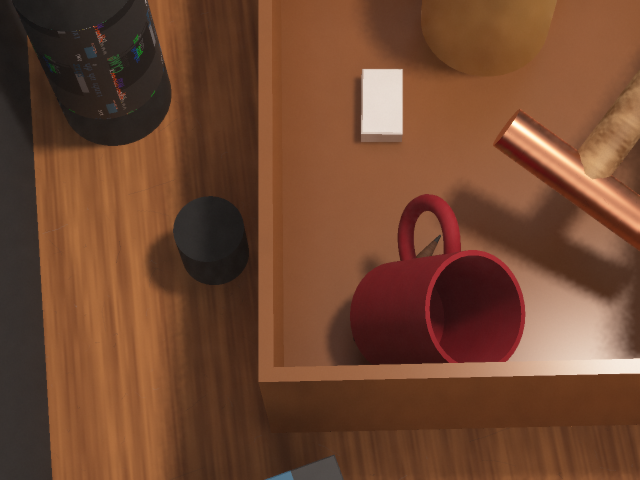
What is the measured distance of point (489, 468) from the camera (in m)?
0.779

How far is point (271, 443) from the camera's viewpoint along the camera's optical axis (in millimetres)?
788

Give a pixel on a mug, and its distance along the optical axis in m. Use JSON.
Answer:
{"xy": [459, 301], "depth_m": 0.788}

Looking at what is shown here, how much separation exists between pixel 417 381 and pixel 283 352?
0.141m

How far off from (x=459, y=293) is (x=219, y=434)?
0.172 meters

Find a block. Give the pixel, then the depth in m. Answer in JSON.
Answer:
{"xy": [381, 105], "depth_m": 0.853}

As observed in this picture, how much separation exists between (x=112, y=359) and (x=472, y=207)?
0.832ft

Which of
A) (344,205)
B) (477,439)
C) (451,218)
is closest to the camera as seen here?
(451,218)

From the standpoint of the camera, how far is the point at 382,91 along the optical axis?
857 millimetres

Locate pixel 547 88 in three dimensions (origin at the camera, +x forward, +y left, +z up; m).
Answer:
(0.871, -0.155, 0.104)

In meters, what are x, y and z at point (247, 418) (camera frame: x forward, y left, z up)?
(0.794, 0.045, -0.111)

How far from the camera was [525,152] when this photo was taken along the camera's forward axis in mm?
748

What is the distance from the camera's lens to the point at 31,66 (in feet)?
2.919

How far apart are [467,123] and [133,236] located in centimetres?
23.7

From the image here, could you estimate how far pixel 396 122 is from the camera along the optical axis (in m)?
0.848

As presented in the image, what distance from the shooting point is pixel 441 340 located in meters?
0.800

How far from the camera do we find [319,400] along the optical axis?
0.717 meters

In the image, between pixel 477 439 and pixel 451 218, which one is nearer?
pixel 451 218

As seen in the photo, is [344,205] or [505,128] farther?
[344,205]
